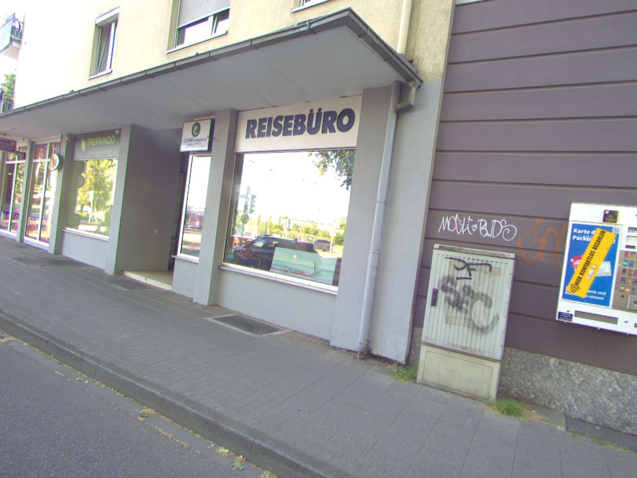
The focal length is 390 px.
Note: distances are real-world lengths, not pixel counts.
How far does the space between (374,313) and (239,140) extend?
368 centimetres

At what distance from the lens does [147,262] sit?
920 cm

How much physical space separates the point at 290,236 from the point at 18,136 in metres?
9.05

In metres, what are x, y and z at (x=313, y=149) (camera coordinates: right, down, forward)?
(-0.06, -1.21, 5.55)

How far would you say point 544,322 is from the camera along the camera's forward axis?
3.67 m

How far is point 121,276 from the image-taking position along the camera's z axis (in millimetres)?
8683

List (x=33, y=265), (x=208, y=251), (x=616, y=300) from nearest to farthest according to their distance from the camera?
1. (x=616, y=300)
2. (x=208, y=251)
3. (x=33, y=265)

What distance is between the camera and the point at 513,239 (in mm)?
3876

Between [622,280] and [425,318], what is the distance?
180 centimetres

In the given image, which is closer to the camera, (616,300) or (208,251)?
(616,300)

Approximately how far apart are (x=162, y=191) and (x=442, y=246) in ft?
23.7

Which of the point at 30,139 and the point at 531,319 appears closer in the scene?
the point at 531,319

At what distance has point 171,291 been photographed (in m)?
7.53

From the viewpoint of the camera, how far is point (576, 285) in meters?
3.34

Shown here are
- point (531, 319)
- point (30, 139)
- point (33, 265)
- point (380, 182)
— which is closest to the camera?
point (531, 319)

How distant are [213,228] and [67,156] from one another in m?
6.94

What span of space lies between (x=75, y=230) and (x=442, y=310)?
1017 centimetres

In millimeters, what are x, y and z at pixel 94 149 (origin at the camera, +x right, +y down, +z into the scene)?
(-5548, -2141, 10088)

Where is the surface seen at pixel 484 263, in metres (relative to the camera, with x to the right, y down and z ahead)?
(1.58, 0.22, 3.67)

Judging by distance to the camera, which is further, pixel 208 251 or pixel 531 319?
pixel 208 251

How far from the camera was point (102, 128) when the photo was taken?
9.49m

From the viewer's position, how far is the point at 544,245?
12.2 feet

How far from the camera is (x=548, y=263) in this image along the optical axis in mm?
3690
